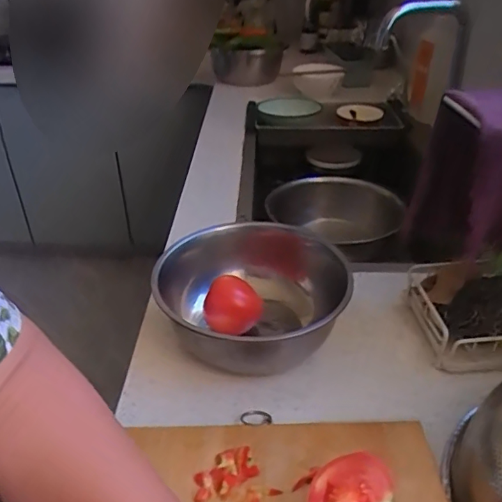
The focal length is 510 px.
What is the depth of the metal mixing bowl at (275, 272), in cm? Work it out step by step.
Edges: (150, 288), (353, 288)
Physical span ≈ 23.4 cm
Span in the image = 353 − 150 = 203 px
Depth = focal length × physical span / span in the image = 510 × 23.4 / 203 = 58.8 cm
